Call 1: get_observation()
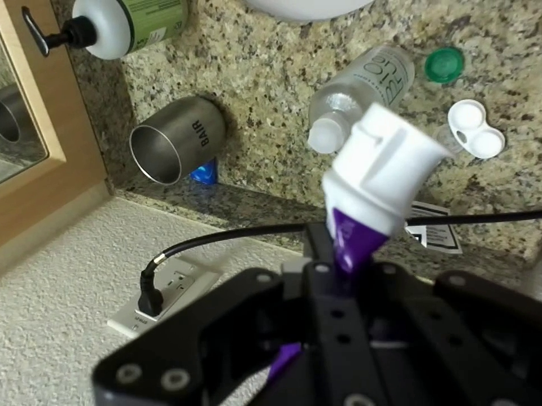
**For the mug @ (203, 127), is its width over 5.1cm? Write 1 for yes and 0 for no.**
1

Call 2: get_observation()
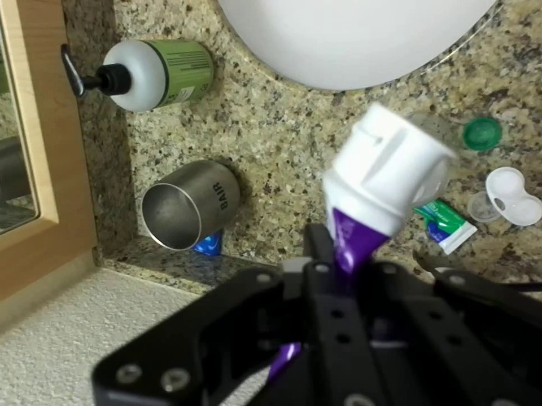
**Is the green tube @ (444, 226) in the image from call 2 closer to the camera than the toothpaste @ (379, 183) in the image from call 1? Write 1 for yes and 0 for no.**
0

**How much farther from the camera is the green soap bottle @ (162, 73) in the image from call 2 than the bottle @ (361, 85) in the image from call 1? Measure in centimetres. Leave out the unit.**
7.4

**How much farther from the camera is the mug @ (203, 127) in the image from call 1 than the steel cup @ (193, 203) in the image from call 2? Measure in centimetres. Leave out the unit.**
7.3

